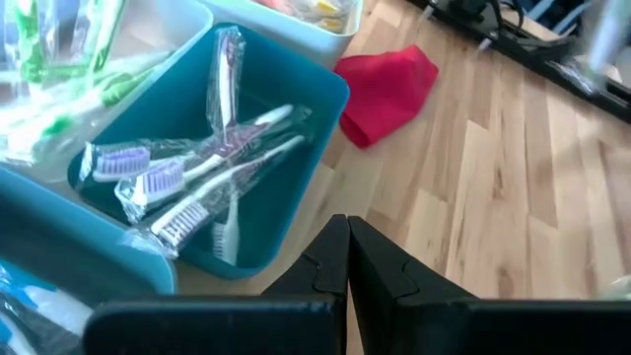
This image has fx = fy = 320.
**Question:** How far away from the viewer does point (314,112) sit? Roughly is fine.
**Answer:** 31cm

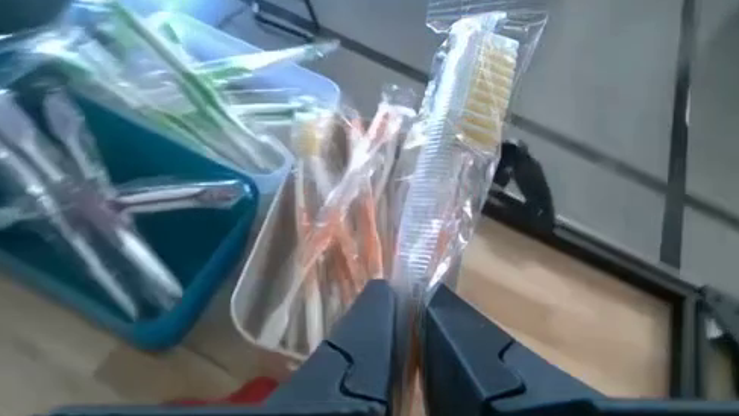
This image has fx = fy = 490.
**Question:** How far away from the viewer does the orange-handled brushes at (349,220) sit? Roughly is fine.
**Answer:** 33cm

